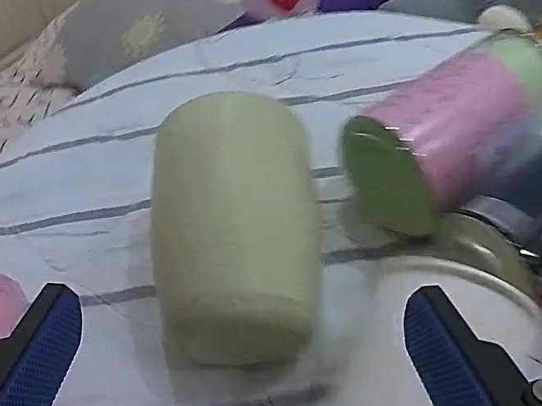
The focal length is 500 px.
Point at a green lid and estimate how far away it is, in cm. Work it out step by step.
Position in the image: (387, 178)
Edges: (355, 117), (412, 235)
Size in the image = √((412 - 355)² + (235 - 117)²) = 131 px
Real size ≈ 6.2 cm
Distance = focal length · real size / size in the image = 500 · 6.2 / 131 = 23.7 cm
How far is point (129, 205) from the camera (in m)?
0.29
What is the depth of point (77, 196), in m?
0.30
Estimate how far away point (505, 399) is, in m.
0.07
